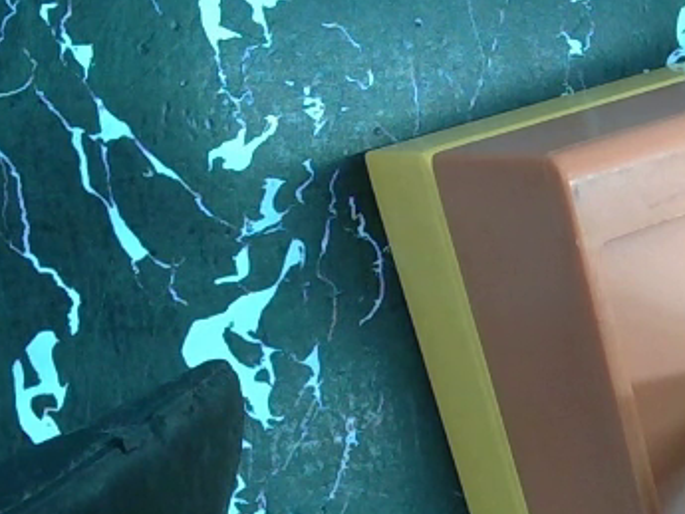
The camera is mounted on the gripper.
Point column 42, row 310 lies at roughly 0.26 m from the camera.
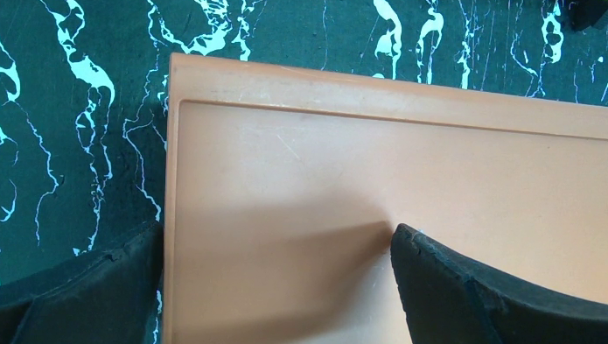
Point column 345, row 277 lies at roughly 0.15 m from the camera.
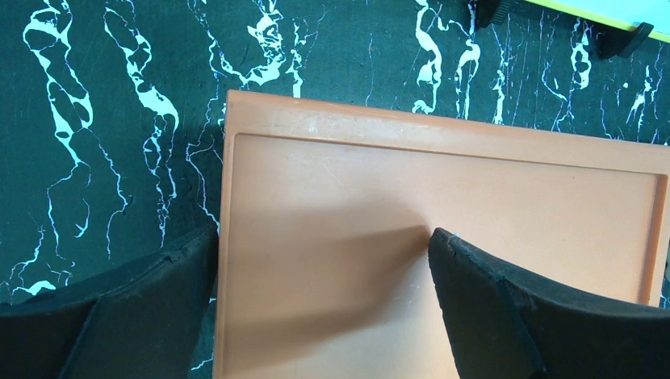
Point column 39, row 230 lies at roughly 0.23 m from the camera.
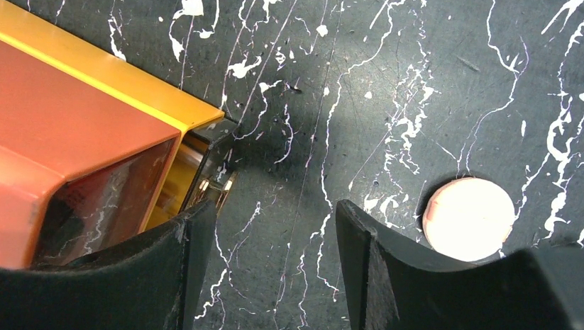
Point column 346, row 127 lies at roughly 0.20 m from the camera.
